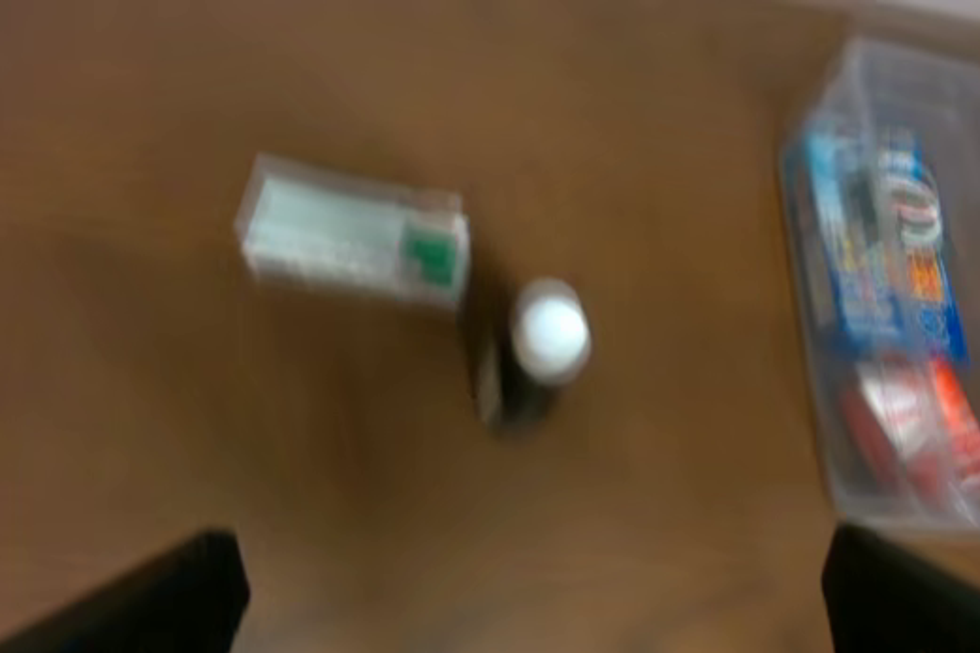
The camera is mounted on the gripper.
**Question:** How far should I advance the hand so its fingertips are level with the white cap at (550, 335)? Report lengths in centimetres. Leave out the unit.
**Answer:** 16.8

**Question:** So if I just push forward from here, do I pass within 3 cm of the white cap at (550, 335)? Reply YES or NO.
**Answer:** NO.

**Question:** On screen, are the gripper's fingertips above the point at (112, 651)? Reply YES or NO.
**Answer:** YES.

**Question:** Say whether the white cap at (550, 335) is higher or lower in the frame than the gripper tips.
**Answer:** Higher.

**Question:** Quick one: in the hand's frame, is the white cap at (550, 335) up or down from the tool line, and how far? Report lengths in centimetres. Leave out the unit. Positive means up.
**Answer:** -4.3

